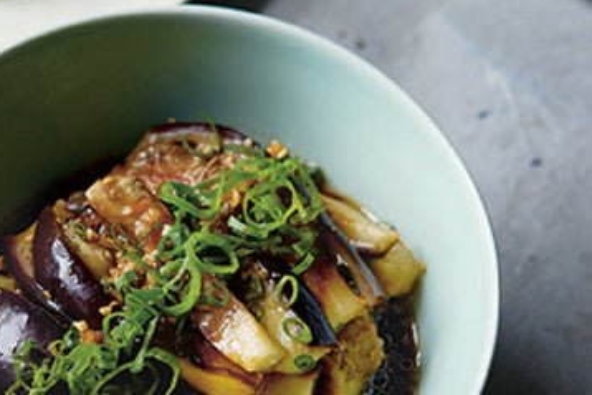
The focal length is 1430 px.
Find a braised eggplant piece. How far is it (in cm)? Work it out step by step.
Pixel: (65, 271)
Edges: (37, 220), (95, 323)
Apparent size = √((95 - 37)² + (323 - 220)²) = 118 px
Physical size ≈ 3.1 cm
Depth = focal length · physical size / apparent size = 1430 · 3.1 / 118 = 37.6 cm
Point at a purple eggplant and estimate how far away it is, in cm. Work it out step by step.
Pixel: (182, 154)
Edges: (116, 169), (252, 141)
Apparent size = √((252 - 116)² + (169 - 141)²) = 139 px
Physical size ≈ 4.0 cm
Depth = focal length · physical size / apparent size = 1430 · 4.0 / 139 = 41.2 cm
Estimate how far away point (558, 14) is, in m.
0.539
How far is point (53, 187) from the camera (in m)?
0.429
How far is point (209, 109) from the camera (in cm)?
42.8
